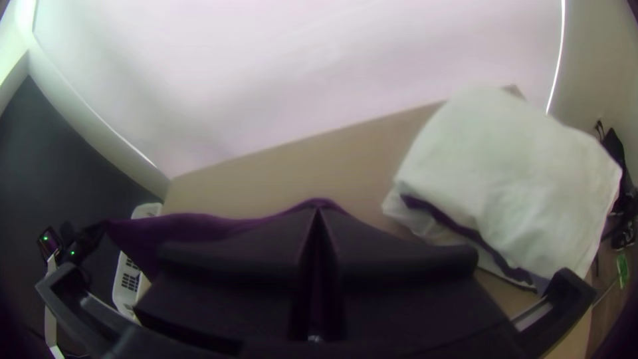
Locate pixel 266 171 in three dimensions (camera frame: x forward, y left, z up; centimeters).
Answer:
(58.1, 13.7, -4.9)

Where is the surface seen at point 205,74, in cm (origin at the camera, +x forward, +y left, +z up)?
(57.6, 33.0, 22.7)

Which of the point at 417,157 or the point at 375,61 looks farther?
the point at 375,61

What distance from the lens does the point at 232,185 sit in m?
0.614

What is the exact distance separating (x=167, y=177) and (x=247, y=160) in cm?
87.6

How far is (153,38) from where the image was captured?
0.473 metres

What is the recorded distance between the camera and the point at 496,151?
0.210 metres

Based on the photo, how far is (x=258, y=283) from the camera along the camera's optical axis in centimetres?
3.7

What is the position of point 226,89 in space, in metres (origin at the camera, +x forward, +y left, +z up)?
(0.617, 0.273, 0.185)

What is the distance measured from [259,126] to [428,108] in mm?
513

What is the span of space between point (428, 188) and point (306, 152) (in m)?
0.352

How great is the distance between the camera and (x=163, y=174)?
1.135 meters

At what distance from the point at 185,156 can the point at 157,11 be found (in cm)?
69.0

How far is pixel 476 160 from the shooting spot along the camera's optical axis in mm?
222

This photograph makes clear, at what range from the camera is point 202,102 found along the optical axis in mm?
663

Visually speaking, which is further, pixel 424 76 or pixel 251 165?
pixel 251 165

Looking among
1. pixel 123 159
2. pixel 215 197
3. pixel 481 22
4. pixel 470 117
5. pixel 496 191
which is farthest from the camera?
pixel 123 159

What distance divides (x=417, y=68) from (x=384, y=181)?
29.8 centimetres

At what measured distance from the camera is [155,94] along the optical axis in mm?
652

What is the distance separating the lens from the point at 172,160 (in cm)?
97.8

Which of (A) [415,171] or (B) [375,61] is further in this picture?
(B) [375,61]

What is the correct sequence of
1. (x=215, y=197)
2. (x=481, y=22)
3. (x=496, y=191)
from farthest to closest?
(x=215, y=197) > (x=481, y=22) > (x=496, y=191)

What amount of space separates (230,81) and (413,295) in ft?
2.172
